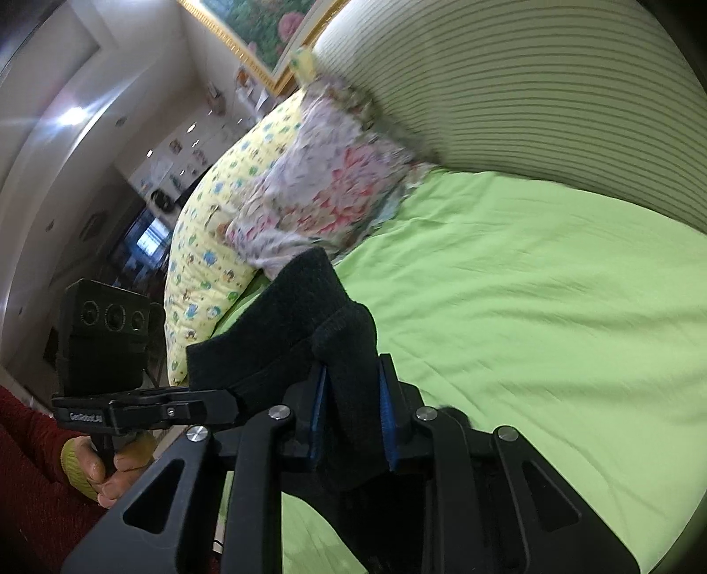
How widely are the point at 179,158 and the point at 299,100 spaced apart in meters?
2.54

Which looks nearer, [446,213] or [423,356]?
[423,356]

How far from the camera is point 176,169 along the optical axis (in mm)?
2236

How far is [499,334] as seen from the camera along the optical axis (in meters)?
0.24

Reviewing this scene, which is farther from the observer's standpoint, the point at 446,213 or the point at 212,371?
the point at 446,213

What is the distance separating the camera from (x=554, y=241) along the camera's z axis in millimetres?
230

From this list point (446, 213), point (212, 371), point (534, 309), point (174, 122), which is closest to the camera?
point (212, 371)

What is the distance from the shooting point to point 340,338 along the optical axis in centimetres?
11.3

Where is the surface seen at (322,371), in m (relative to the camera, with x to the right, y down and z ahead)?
(-0.012, 0.032, 0.106)

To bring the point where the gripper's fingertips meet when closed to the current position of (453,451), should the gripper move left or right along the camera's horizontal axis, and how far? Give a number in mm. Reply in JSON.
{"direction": "right", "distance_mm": 27}

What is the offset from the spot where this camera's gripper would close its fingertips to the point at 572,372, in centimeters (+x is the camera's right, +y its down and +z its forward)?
(18.9, 3.3, 4.0)

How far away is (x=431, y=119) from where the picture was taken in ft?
1.16

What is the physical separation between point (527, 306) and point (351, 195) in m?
0.34

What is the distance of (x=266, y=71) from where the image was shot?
0.92m

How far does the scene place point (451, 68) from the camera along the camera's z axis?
0.767 feet

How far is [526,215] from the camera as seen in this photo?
266mm

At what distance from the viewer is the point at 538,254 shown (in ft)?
0.79

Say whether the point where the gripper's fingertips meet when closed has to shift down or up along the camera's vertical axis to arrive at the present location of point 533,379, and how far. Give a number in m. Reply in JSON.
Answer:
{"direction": "down", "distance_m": 0.041}

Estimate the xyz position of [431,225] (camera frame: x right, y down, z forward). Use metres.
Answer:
(0.116, -0.097, 0.378)

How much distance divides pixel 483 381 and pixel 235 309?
514 mm

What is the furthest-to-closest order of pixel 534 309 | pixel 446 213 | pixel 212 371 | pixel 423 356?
pixel 446 213, pixel 423 356, pixel 534 309, pixel 212 371

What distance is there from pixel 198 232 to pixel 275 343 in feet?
1.85

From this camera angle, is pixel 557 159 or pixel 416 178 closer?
pixel 557 159

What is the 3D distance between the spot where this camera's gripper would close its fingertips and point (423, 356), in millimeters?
177

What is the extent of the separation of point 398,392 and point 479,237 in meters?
0.28

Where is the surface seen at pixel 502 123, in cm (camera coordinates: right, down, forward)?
(18.9, -21.2, 25.5)

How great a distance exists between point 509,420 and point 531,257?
0.17 m
